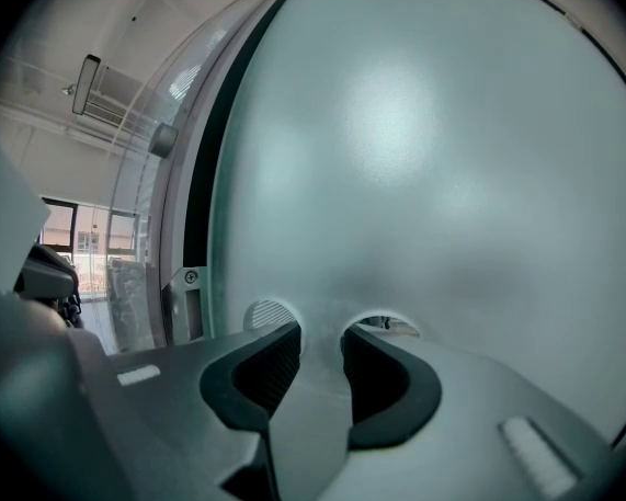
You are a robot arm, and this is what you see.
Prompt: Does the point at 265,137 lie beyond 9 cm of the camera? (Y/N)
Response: Y.

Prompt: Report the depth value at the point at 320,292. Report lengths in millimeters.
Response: Around 118 mm.

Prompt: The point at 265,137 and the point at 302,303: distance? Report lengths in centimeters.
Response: Around 13.8 cm.

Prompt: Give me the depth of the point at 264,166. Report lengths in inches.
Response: Around 4.8 in.

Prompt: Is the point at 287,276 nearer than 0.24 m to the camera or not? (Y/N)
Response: Y.

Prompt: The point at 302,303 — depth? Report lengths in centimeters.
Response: Around 12.1 cm.

